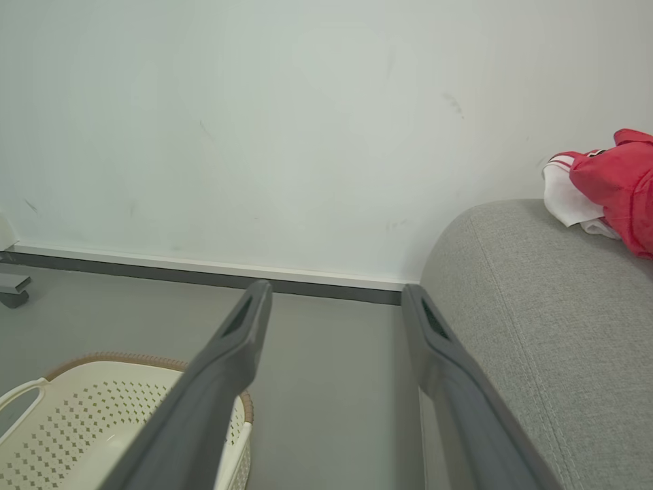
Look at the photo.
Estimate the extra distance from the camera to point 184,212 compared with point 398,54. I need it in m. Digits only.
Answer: 0.215
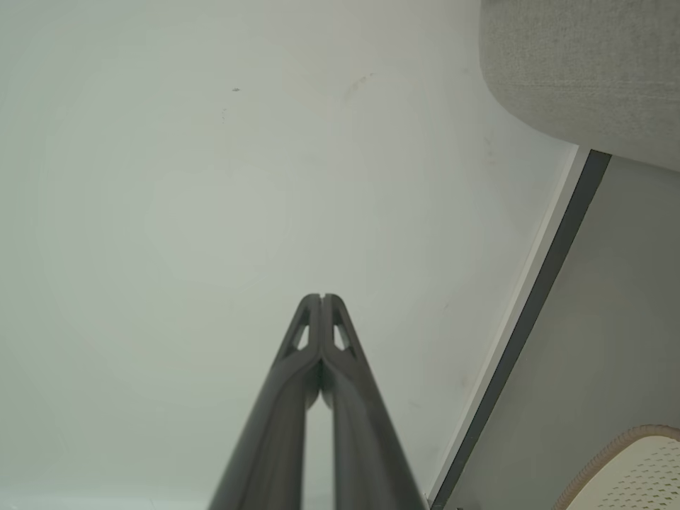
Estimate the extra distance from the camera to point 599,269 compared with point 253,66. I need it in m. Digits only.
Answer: 0.106
